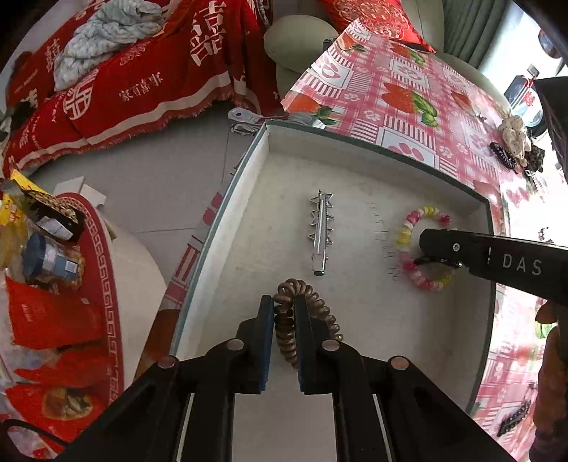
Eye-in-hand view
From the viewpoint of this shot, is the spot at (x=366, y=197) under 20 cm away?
yes
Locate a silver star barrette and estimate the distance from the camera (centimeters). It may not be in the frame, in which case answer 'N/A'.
(x=320, y=232), 15 cm
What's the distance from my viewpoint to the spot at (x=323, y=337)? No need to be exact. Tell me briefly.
8 cm.
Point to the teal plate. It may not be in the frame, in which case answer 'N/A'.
N/A
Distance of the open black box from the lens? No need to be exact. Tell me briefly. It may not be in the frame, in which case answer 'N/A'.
N/A
